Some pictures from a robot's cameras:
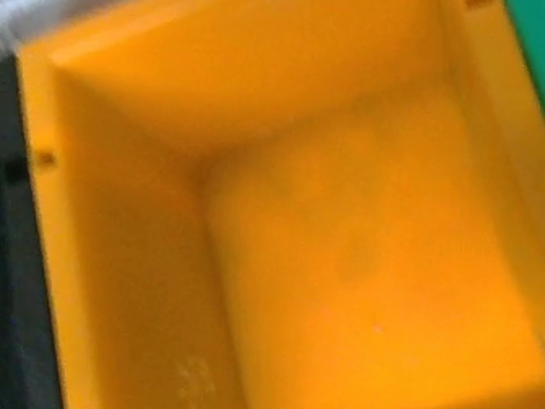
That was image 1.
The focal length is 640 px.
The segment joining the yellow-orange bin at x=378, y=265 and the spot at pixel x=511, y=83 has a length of 9.0 cm.
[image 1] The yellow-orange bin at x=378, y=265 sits 20.7 cm from the camera.
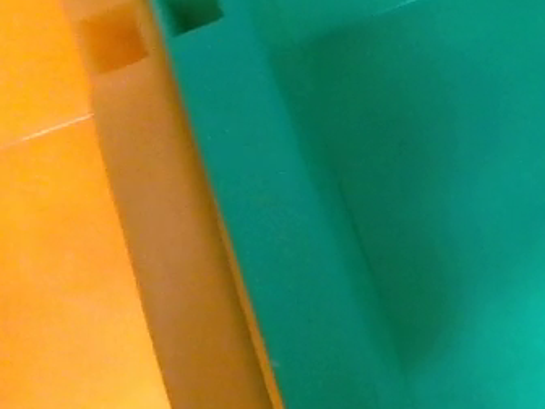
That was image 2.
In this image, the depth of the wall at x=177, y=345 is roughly 6.3 cm.
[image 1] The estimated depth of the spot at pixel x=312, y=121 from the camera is 22.7 cm.
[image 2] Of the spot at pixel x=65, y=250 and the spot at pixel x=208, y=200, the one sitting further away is the spot at pixel x=65, y=250.
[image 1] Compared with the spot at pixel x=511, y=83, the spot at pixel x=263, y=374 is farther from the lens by 8.0 cm.
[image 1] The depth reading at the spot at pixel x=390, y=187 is 21.2 cm.
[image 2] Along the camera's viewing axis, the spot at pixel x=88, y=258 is 15.4 cm out.
